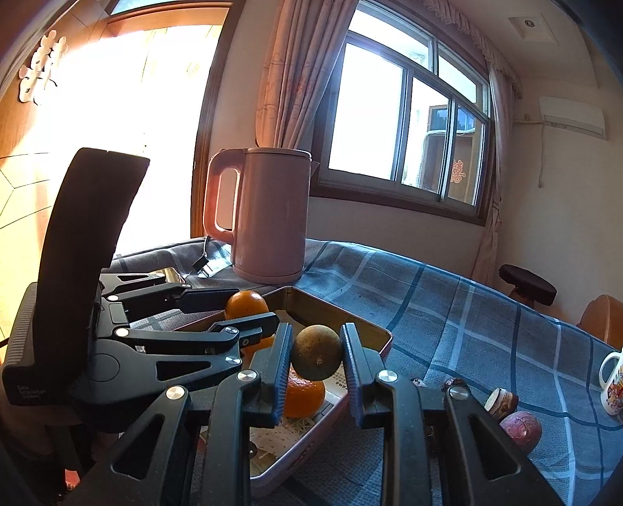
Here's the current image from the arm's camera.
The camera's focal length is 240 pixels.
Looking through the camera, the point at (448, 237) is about 1707 millimetres away.
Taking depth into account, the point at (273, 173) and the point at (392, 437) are 368 millimetres apart.
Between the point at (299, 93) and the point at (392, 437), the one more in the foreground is the point at (392, 437).
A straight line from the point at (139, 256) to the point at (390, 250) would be 1405 millimetres long.
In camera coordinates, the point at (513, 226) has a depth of 1748 millimetres.
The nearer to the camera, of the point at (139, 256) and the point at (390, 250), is the point at (139, 256).
